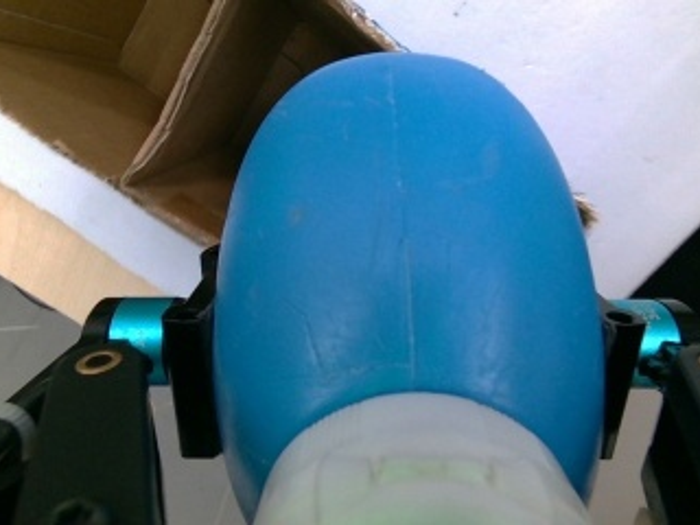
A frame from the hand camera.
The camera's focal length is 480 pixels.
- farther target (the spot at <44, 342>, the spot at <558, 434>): spot at <44, 342>
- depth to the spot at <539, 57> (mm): 303
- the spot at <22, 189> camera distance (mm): 349
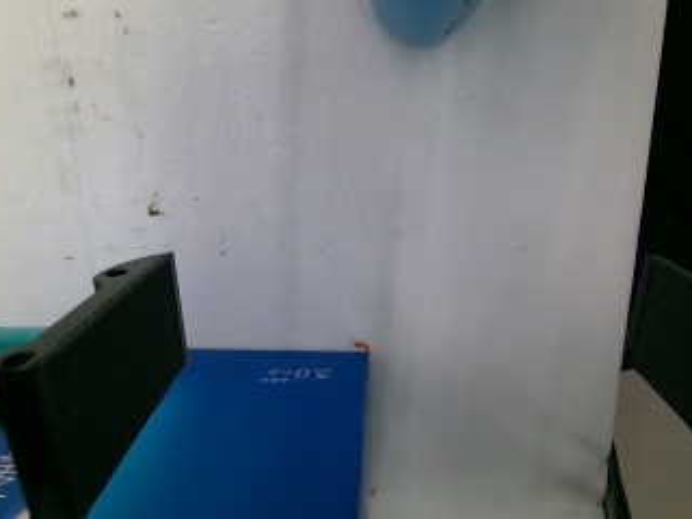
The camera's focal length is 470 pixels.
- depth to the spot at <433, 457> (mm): 278
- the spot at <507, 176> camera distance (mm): 238
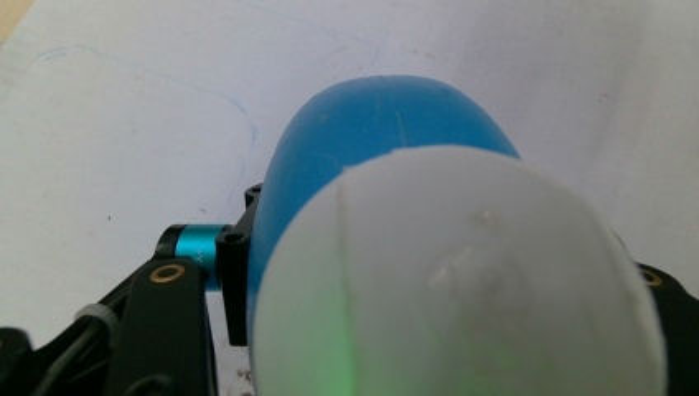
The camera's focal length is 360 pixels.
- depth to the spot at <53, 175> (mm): 235
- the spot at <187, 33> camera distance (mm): 253
